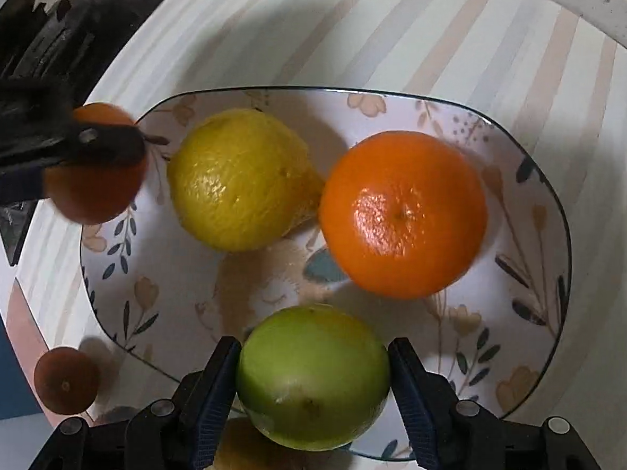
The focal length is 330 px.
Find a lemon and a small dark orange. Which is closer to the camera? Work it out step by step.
Lemon: at (238, 178), depth ≈ 11.3 cm
Small dark orange: at (66, 380), depth ≈ 16.9 cm
Compare the depths: 11.3 < 16.9
Closer to the camera: lemon
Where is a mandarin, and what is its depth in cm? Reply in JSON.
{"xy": [403, 212], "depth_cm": 9.9}
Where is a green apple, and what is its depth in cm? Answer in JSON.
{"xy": [312, 377], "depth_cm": 8.5}
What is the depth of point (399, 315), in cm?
14.3
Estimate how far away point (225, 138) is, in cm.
11.3
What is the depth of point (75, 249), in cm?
23.1
